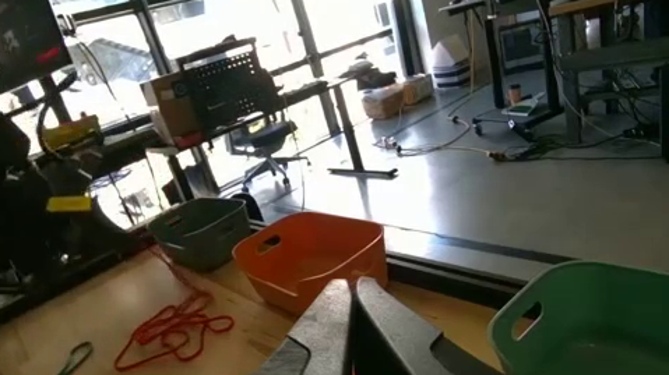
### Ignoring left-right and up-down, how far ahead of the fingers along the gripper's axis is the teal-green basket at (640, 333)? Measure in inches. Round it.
About 5 in.

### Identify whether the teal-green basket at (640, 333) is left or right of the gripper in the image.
Right.

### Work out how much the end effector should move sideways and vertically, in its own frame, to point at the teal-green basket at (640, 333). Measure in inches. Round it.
Right: 7 in / down: 4 in.

